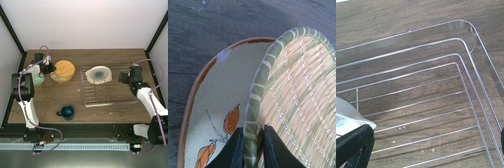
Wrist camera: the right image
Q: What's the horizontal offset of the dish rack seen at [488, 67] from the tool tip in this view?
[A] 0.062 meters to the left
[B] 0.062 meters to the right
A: [B]
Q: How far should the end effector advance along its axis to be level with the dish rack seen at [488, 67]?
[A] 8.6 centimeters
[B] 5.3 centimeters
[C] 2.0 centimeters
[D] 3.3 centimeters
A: [A]
